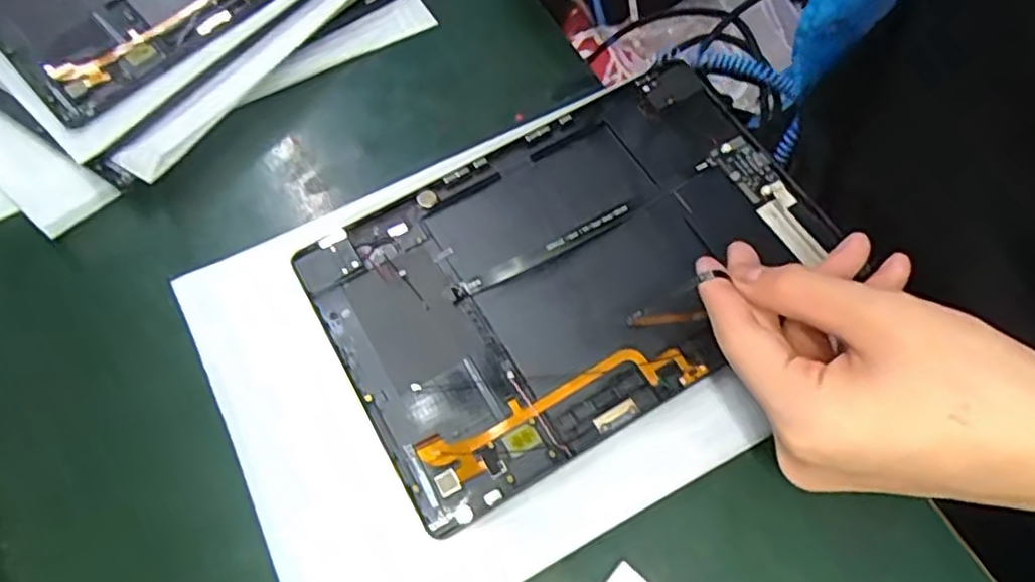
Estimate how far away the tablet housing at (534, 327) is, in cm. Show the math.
Endpoints: (362, 405), (784, 171)
Actual size: about 23.5 cm
Apparent size = sqrt((784 - 362)^2 + (405 - 171)^2) = 483 px
Focal length: about 680 px
Distance from the camera = focal length * actual size / apparent size = 680 * 23.5 / 483 = 33.1 cm
